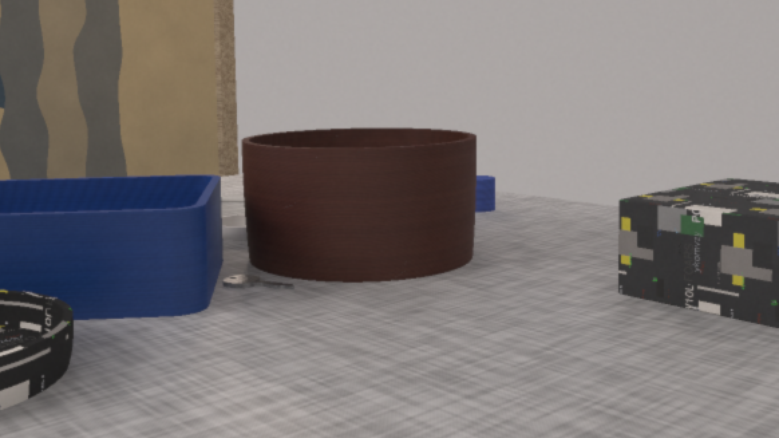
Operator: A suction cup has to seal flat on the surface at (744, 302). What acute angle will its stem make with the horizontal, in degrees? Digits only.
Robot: 0
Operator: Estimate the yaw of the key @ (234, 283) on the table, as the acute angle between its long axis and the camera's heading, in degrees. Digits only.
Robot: 65
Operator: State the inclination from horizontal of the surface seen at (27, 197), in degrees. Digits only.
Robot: 90
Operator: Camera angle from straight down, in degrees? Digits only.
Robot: 80
